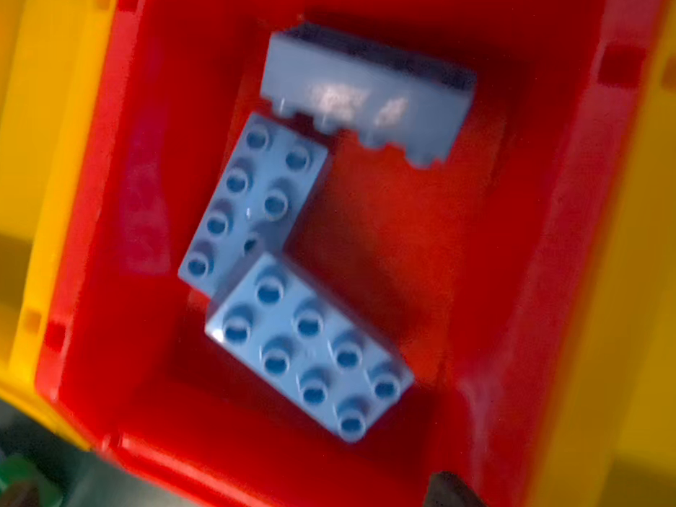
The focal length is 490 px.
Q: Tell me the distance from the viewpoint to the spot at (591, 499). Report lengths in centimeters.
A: 10.8 centimeters.
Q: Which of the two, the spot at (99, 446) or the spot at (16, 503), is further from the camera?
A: The spot at (99, 446) is further.
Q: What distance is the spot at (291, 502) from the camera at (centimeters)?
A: Approximately 15.1 centimeters.
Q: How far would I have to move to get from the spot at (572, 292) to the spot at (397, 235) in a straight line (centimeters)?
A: Around 8.1 centimeters.
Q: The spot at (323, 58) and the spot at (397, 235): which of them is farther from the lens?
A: It would be the spot at (397, 235).
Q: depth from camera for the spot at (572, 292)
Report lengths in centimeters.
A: Depth: 10.8 centimeters.
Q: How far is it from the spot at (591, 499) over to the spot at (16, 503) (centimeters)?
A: Around 10.6 centimeters, point to point.
